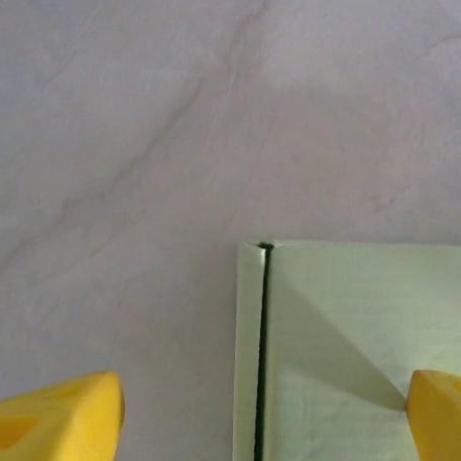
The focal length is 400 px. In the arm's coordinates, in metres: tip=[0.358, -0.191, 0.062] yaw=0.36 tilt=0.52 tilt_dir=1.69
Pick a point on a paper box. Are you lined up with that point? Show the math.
Paper box: at (398, 343)
Where the gripper would land: (261, 384)
Gap right in the picture ≈ 0.036 m
Gap up in the picture ≈ 0.010 m
Picture right, in the arm's axes = (cos(yaw), sin(yaw)) = (cos(0.36), sin(0.36)) = (0.936, 0.352)
Picture up, in the arm's axes = (-sin(yaw), cos(yaw)) = (-0.352, 0.936)
Move = gap right × picture right + gap up × picture up = 0.036 × (0.936, 0.352) + 0.010 × (-0.352, 0.936) = (0.030, 0.022) m
New position = tip + move = (0.358, -0.191) + (0.030, 0.022) = (0.388, -0.169) m
Distance to move = √(0.030² + 0.022²) = 0.037 m
Lined up (within 0.02 m)? 0.037 ≥ 0.02, so no
